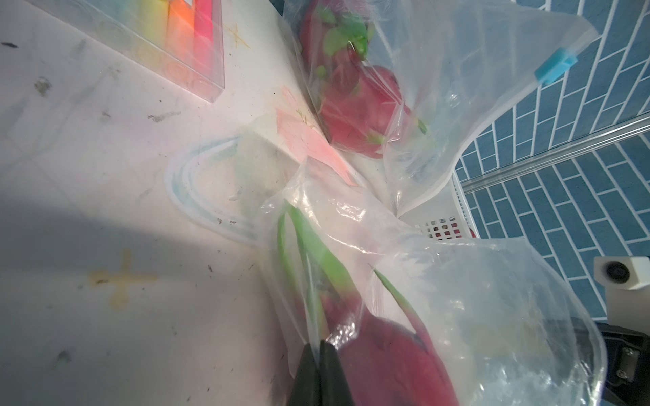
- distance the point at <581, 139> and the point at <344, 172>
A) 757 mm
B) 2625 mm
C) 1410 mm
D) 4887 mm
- A
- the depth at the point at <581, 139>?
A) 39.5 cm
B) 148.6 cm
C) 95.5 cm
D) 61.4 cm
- D
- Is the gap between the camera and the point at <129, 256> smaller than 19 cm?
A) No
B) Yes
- B
